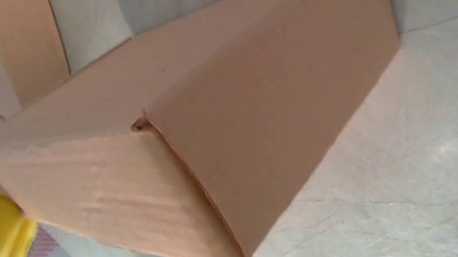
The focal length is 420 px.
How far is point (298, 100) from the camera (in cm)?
10.9
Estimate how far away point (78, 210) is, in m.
0.14
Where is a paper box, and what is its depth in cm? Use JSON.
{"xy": [177, 146], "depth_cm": 8.5}
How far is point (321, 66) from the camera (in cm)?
11.7
